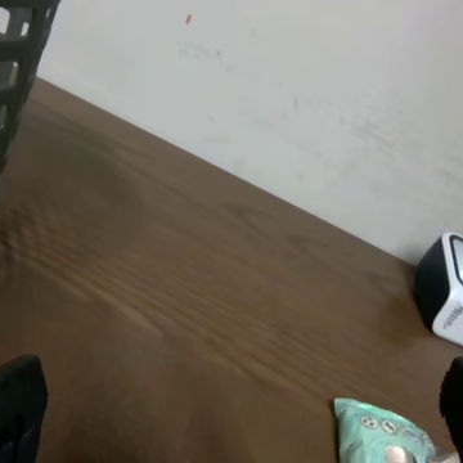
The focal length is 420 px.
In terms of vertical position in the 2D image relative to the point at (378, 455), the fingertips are further up.
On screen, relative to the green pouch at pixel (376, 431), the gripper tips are higher.
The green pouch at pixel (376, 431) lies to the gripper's right.
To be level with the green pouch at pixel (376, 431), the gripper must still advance 5 in.
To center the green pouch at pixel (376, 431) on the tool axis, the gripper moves 4 in to the right and 7 in down.
